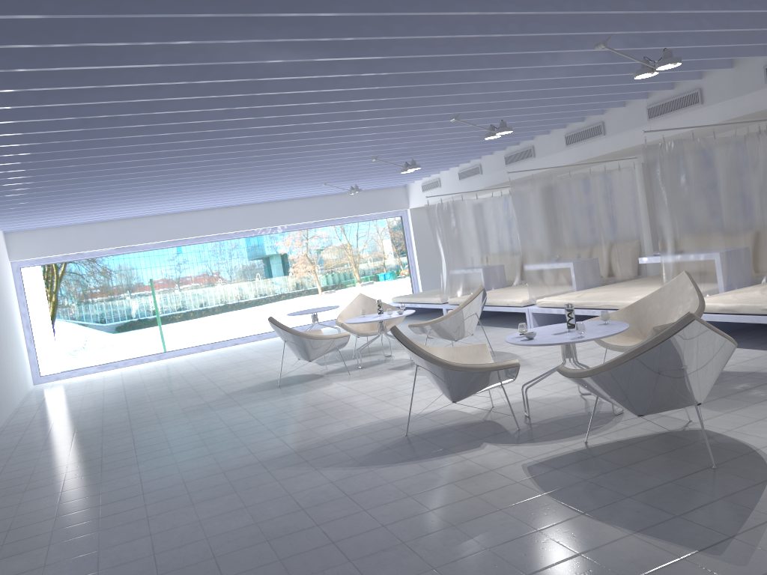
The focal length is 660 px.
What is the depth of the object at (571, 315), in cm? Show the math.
Endpoints: (567, 303), (570, 331)
Real size ~ 19.4 cm
Apparent size = sqrt((570 - 567)**2 + (331 - 303)**2) = 28 px
Depth = focal length * real size / apparent size = 660 * 19.4 / 28 = 457.3 cm
